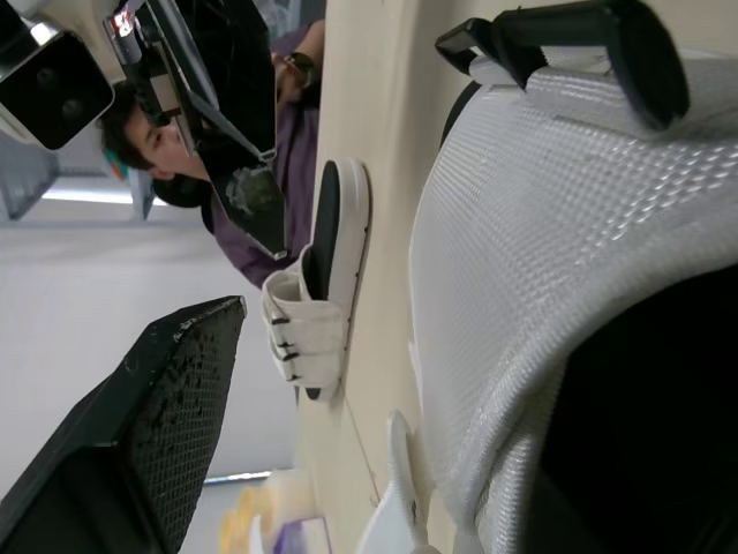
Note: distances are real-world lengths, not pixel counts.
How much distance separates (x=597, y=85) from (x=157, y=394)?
0.08m

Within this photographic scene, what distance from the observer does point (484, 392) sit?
71 millimetres

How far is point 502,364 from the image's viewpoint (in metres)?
0.07

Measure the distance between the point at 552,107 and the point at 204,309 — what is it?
0.07 m

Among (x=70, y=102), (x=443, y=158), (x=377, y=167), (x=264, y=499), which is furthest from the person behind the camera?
(x=264, y=499)

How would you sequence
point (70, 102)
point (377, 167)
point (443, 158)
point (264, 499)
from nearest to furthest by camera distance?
point (443, 158) < point (70, 102) < point (377, 167) < point (264, 499)

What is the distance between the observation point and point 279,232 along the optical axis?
185 mm

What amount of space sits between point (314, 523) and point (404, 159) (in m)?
0.41

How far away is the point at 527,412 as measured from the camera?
6.4cm

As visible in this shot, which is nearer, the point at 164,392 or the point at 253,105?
the point at 164,392

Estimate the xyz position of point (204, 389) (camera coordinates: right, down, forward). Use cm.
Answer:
(-2.8, 1.9, 7.8)

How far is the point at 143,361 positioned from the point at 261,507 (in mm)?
556

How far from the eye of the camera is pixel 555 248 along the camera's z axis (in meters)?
0.07

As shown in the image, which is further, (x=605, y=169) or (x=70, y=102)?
(x=70, y=102)

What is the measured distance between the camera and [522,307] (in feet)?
0.23

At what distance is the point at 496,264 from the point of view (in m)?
0.08

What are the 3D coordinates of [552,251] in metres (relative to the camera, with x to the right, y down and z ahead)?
(0.027, -0.004, 0.068)

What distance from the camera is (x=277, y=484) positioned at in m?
0.56

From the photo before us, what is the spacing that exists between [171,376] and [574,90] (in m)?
0.07

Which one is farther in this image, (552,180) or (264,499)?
(264,499)

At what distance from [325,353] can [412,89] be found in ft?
0.76

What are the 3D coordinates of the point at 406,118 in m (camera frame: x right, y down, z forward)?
(0.024, -0.102, 0.294)

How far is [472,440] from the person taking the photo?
70 millimetres
